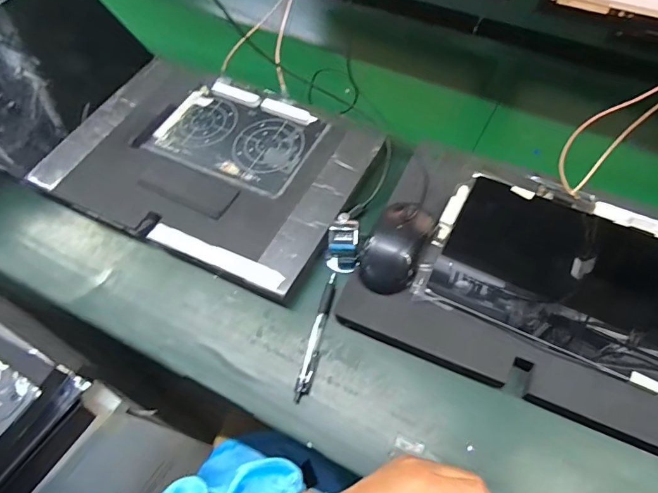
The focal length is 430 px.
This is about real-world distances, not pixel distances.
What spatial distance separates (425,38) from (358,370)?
655 millimetres

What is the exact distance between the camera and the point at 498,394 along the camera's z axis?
40.3cm

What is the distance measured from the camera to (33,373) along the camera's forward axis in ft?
1.609

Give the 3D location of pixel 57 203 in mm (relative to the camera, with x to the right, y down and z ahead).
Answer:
(-327, -53, 571)

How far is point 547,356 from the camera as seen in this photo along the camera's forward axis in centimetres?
38.1

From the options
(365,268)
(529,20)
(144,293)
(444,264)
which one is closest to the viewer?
(365,268)

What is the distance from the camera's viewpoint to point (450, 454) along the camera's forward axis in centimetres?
38.7

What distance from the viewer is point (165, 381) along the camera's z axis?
709 millimetres

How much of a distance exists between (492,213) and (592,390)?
0.452 m

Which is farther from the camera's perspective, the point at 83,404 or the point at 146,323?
the point at 83,404

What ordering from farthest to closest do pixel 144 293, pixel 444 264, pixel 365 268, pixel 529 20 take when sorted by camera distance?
pixel 444 264 → pixel 529 20 → pixel 144 293 → pixel 365 268

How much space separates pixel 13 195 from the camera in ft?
1.985

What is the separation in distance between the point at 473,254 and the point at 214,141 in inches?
20.60

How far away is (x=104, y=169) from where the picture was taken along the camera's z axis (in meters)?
0.568

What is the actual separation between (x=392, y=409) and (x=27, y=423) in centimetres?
37.3

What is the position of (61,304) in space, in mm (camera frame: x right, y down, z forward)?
(-290, 65, 511)

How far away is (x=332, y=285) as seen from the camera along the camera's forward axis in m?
0.475

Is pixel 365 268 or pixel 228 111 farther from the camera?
pixel 228 111

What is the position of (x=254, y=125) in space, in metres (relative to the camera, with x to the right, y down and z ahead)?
(-0.095, -0.159, 0.577)

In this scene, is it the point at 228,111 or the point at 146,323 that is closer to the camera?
the point at 146,323

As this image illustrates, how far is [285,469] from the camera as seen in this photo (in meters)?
0.347

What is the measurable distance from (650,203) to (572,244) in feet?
0.892

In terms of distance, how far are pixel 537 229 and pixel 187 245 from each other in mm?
593
